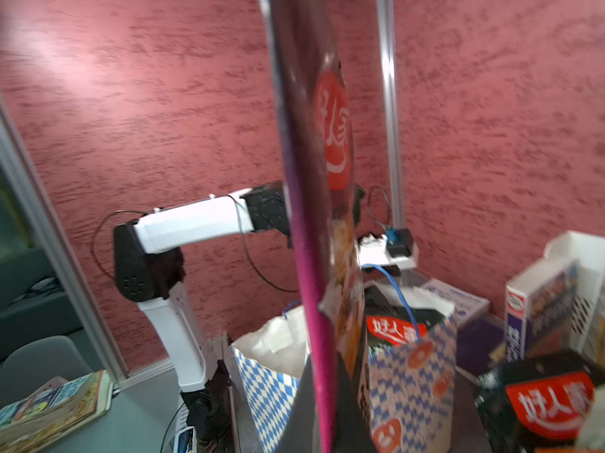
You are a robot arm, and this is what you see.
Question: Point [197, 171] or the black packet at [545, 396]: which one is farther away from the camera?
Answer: point [197, 171]

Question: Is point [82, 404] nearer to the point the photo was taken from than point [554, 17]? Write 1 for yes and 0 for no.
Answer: 0

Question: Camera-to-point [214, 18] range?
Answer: 0.66m

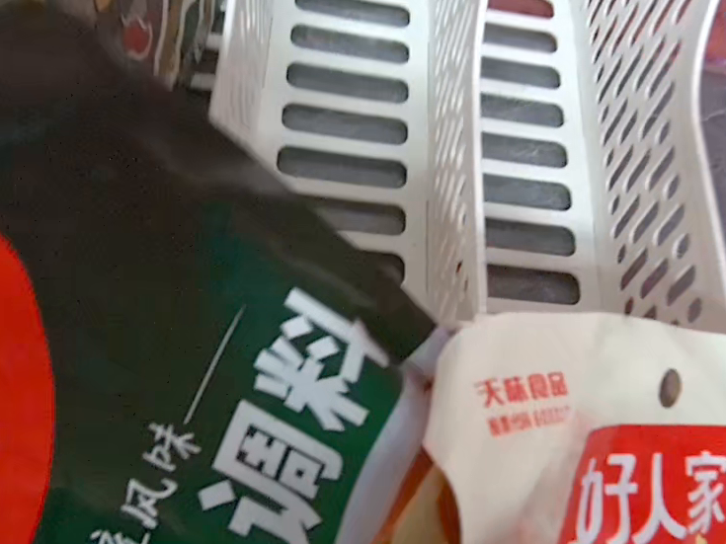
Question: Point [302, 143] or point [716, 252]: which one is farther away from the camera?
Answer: point [302, 143]

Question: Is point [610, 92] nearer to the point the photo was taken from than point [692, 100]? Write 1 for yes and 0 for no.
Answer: 0

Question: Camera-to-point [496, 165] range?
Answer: 0.32m

